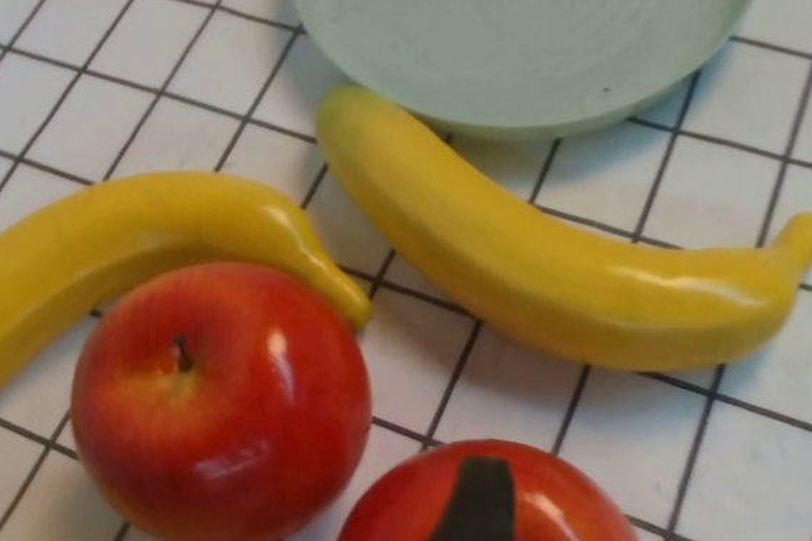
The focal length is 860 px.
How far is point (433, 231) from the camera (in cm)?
27.5
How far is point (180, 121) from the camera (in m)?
0.349
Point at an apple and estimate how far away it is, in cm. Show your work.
Location: (220, 396)
Opposite edges: (71, 405), (371, 405)
Span in pixels = 371 - 71 = 300 px
Actual span ≈ 7.7 cm
Distance = focal length × actual span / span in pixels = 860 × 7.7 / 300 = 22.1 cm
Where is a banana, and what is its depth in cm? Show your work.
Location: (594, 299)
Opposite edges: (345, 190), (789, 314)
Span in pixels = √((789 - 345)² + (314 - 190)²) = 461 px
Actual span ≈ 14.9 cm
Distance = focal length × actual span / span in pixels = 860 × 14.9 / 461 = 27.8 cm
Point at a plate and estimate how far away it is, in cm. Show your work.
Location: (486, 61)
Opposite edges: (332, 62), (705, 62)
Span in pixels = 705 - 332 = 373 px
Actual span ≈ 13.6 cm
Distance = focal length × actual span / span in pixels = 860 × 13.6 / 373 = 31.4 cm
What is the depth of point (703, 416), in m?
0.276
